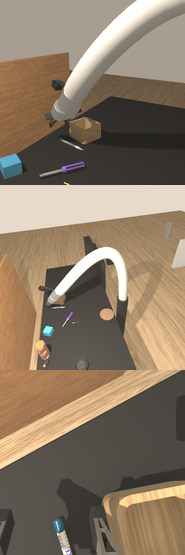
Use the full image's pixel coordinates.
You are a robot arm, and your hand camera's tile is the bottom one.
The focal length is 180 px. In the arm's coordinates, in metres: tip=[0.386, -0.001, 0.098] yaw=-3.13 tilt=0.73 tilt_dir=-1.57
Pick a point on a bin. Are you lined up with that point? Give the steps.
Bin: at (170, 522)
Going straight down, the gripper lands at: (55, 505)
Gap right in the image ≈ 0.111 m
Gap up in the image ≈ -0.019 m
Image right, in the arm's axes = (cos(yaw), sin(yaw)) = (cos(-3.13), sin(-3.13)) = (-1.000, -0.012)
Image up, in the arm's axes = (-sin(yaw), cos(yaw)) = (0.012, -1.000)
Move = gap right × image right + gap up × image up = 0.111 × (-1.000, -0.012) + (-0.019) × (0.012, -1.000) = (-0.111, 0.018) m
Goal = tip + move = (0.386, -0.001) + (-0.111, 0.018) = (0.275, 0.017) m
Length of the move = √((-0.111)² + 0.018²) = 0.112 m
Lined up (within 0.02 m)? 0.112 ≥ 0.02, so no
